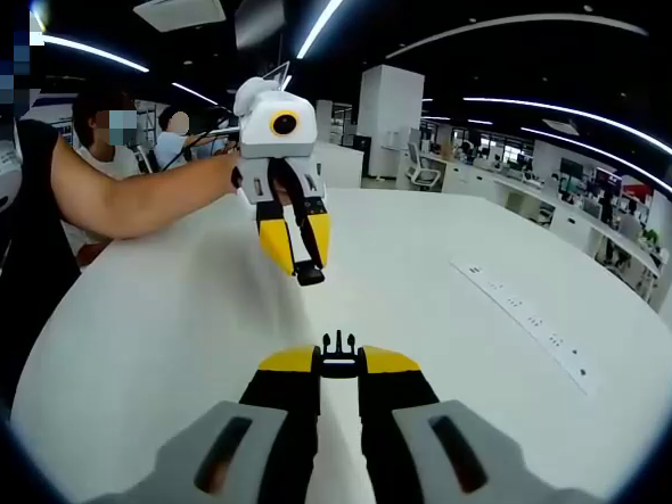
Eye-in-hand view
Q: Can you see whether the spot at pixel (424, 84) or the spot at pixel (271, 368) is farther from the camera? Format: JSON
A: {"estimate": "spot at pixel (424, 84)"}
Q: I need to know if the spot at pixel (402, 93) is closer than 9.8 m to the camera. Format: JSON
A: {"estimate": true}
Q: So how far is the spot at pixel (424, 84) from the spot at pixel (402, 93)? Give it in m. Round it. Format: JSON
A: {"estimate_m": 1.11}
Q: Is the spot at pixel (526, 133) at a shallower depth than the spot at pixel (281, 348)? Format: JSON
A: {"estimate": false}
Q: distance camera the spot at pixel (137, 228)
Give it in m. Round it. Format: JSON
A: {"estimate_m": 0.30}
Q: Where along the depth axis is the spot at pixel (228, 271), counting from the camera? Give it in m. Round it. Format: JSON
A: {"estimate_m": 0.28}
